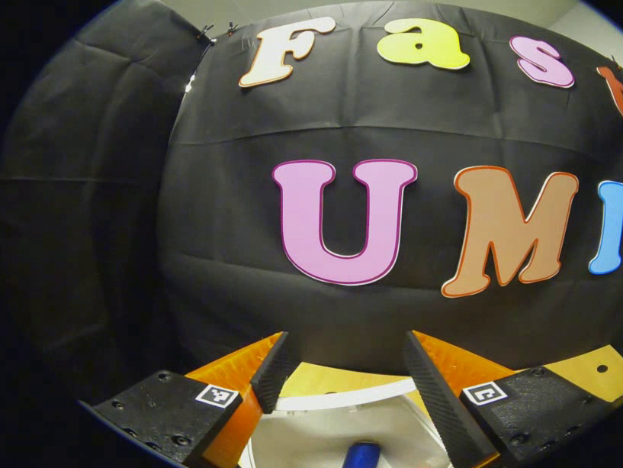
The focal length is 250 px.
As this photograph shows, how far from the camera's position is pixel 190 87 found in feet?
2.053

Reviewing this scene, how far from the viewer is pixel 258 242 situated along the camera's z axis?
21.95 inches

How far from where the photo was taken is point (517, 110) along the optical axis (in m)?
0.298

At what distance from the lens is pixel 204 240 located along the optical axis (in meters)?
0.620

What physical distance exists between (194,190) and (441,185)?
61.8cm

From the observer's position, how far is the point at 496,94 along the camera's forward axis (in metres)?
0.312

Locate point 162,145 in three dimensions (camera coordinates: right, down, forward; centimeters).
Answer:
(-50.7, -31.3, 63.3)

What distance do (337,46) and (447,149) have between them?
41.7 cm

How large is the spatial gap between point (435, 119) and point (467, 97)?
106 mm

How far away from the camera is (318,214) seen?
0.487 metres

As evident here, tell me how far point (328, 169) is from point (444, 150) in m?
0.233

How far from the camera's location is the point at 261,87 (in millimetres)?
514

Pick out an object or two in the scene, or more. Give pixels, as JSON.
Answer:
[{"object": "blue pop can", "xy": [361, 458]}]

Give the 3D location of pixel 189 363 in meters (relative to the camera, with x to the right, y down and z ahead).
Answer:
(-0.528, 0.600, 0.769)

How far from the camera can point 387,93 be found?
40.3 centimetres

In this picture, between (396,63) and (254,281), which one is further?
(254,281)

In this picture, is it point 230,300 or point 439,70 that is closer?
point 439,70

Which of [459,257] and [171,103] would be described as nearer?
[459,257]
